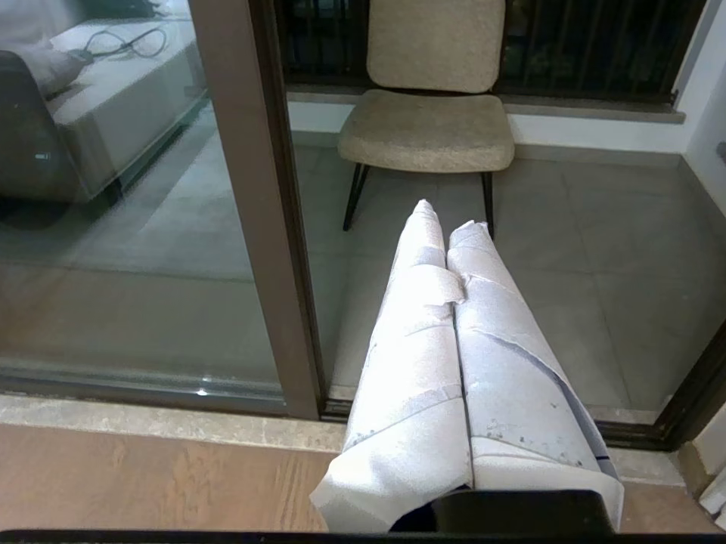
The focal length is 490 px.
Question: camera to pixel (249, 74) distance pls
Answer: ~0.76 metres

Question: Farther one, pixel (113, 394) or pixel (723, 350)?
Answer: pixel (113, 394)

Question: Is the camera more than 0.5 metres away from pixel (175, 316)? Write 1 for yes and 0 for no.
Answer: 1

